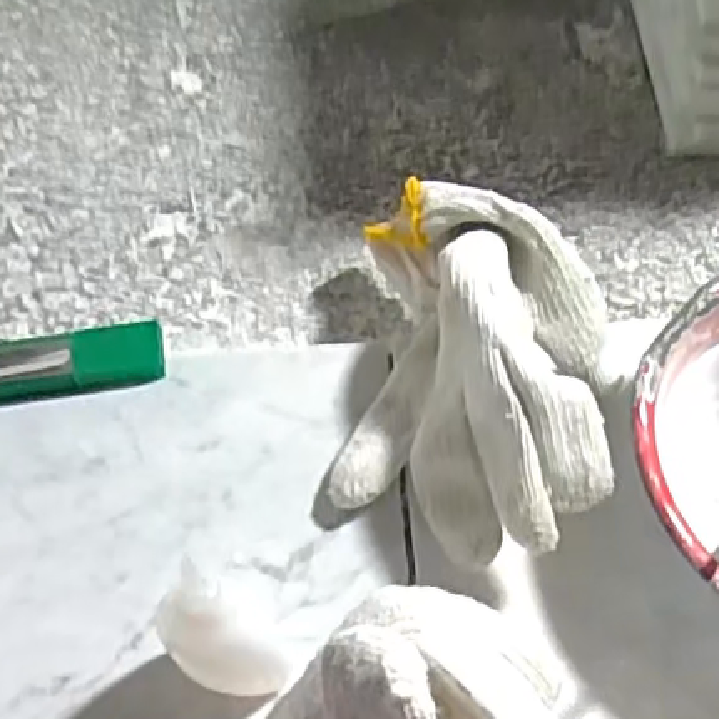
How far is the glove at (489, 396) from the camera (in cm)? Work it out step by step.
Opposite edges: (465, 184), (465, 569)
Actual size ≈ 15.2 cm
Apparent size = 569 − 184 = 385 px
Focal length ≈ 970 px
Depth = focal length × actual size ÷ apparent size = 970 × 15.2 ÷ 385 = 38.3 cm
